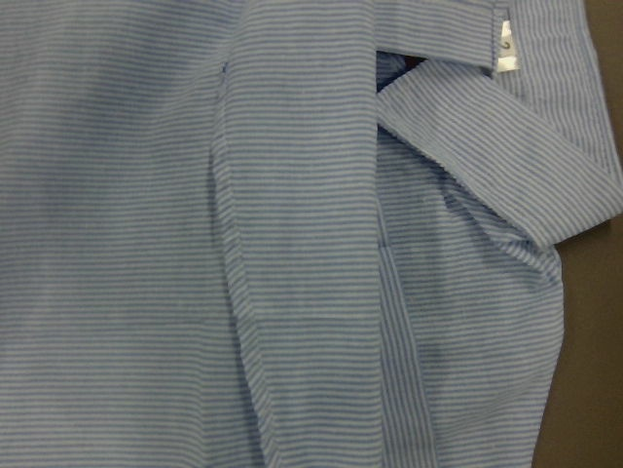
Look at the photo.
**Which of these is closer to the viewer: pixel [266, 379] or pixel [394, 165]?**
pixel [266, 379]

